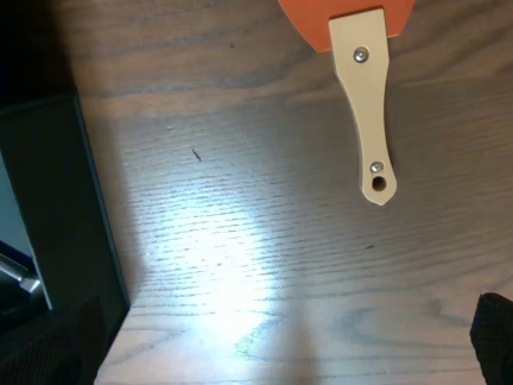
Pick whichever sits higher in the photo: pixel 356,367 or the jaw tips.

the jaw tips

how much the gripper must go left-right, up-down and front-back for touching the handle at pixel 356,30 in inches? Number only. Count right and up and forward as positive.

1.6, 2.3, 7.0

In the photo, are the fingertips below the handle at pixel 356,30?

yes

